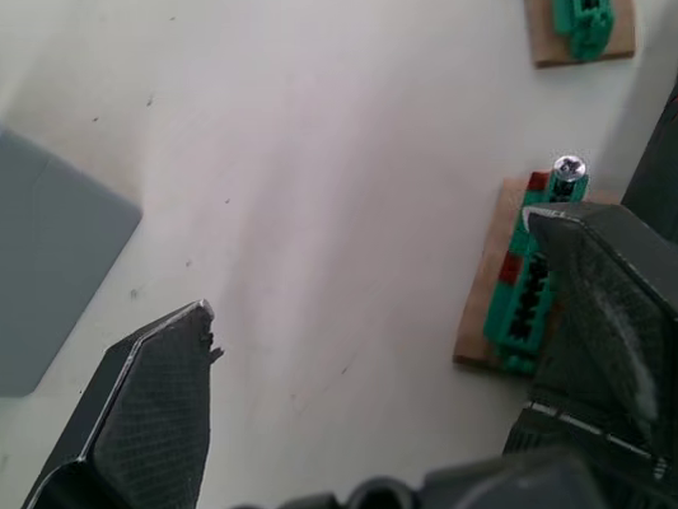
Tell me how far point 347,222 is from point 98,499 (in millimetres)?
93

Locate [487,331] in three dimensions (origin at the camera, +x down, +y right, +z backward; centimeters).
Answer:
(1.8, 3.4, -11.7)

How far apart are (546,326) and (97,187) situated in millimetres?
122

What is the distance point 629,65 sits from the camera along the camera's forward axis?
14.0 centimetres

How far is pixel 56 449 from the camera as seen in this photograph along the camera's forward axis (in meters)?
0.063

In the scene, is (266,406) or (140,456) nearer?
(140,456)

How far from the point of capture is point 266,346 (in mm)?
132

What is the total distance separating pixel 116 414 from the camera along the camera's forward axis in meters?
0.067

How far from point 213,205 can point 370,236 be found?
4.9 centimetres

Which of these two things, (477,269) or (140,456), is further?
(477,269)

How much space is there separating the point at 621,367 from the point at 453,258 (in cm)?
6.3

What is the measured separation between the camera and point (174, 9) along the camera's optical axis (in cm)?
17.6

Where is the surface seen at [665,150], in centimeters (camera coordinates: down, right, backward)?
(-2.2, 7.0, -10.8)

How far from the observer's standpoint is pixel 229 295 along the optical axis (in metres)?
0.139

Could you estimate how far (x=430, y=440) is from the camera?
0.119 m

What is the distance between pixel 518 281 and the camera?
0.380 ft

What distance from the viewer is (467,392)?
0.121 metres

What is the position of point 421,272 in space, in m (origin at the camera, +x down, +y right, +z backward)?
(0.005, 0.022, -0.133)

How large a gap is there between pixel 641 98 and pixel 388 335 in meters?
0.096

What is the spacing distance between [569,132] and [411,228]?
0.051m
